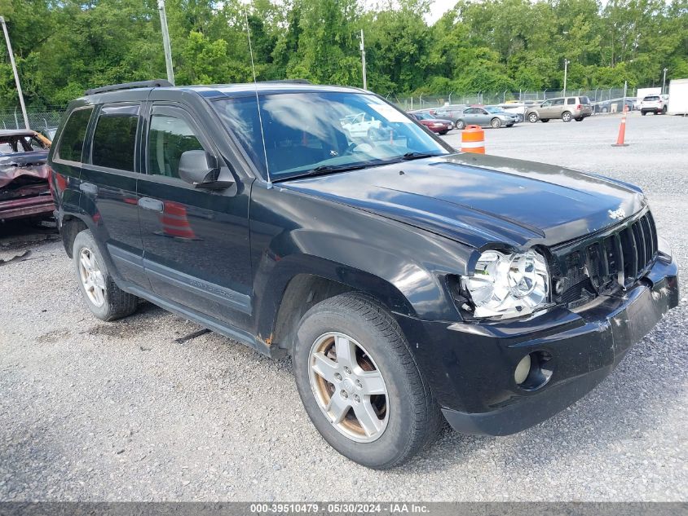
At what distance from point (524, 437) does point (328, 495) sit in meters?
1.08

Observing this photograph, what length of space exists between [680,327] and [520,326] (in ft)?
7.83

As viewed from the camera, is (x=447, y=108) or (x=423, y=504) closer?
(x=423, y=504)

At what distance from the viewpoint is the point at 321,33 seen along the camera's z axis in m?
44.3

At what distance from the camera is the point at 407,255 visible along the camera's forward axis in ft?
7.88

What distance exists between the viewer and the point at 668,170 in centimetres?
1090

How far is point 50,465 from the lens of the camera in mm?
2962

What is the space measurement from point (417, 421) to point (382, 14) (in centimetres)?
7730

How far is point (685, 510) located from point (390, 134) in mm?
2769

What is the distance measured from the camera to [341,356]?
2730 millimetres

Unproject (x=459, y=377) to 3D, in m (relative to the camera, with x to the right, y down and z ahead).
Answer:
(0.47, 0.49, 2.33)

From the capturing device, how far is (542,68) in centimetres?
7702

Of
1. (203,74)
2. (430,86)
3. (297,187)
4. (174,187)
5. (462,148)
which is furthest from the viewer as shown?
(430,86)

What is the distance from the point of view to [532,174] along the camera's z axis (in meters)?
3.42

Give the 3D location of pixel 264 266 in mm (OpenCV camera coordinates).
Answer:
(-419, 43, 3015)

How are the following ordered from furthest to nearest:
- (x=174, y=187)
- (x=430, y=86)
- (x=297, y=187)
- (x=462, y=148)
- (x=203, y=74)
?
(x=430, y=86)
(x=203, y=74)
(x=462, y=148)
(x=174, y=187)
(x=297, y=187)

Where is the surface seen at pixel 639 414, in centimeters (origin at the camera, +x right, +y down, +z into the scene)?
(157, 83, 303)

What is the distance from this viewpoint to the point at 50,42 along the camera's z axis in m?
48.9

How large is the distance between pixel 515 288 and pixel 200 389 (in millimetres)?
2222

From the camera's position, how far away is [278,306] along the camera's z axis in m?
3.02

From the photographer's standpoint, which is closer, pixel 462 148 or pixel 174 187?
pixel 174 187

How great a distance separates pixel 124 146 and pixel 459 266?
288 centimetres

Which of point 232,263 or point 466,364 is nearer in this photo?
point 466,364
